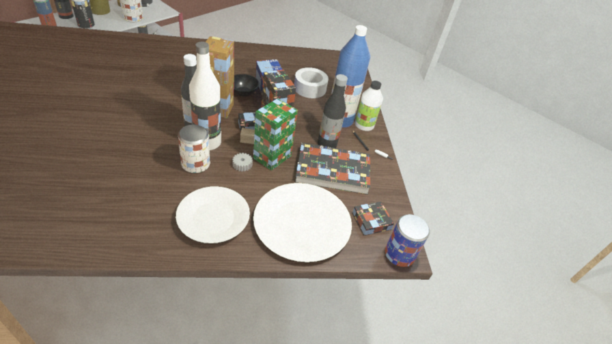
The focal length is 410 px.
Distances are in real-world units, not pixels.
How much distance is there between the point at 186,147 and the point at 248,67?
567 mm

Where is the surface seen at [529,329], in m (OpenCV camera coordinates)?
(0.984, 0.695, 1.819)

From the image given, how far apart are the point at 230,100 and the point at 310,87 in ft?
0.90

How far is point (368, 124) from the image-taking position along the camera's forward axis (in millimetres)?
1291

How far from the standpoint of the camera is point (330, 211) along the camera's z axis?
104.3cm

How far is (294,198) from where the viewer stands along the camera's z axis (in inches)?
41.70

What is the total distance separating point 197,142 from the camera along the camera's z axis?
101.3 centimetres

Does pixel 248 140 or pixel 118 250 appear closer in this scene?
pixel 118 250

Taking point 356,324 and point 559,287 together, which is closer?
point 356,324

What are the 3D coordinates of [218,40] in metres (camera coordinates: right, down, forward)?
(-0.245, -0.366, 1.149)

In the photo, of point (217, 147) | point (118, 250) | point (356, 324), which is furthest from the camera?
point (356, 324)

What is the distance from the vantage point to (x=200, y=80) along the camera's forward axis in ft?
3.31

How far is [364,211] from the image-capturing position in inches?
40.68

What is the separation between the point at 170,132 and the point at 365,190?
57.7 cm

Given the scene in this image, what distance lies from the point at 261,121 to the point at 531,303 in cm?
162.7

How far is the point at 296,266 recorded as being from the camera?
0.93 meters

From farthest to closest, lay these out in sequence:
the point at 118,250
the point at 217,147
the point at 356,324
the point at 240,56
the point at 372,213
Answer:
the point at 356,324 → the point at 240,56 → the point at 217,147 → the point at 372,213 → the point at 118,250

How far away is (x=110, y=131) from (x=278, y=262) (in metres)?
0.62

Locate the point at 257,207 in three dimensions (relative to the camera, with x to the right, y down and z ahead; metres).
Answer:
(-0.120, 0.086, 1.010)

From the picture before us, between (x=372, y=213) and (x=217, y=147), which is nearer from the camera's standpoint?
(x=372, y=213)

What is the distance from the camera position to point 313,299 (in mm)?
1787

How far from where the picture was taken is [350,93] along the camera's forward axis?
121.5 cm

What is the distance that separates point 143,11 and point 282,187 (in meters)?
1.33
